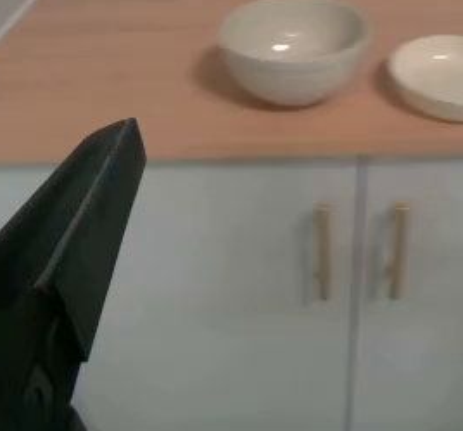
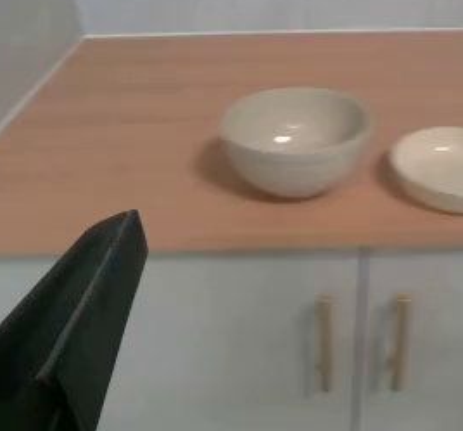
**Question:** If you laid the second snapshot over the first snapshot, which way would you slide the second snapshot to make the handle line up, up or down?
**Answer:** up

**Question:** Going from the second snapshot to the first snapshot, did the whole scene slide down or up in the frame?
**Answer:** up

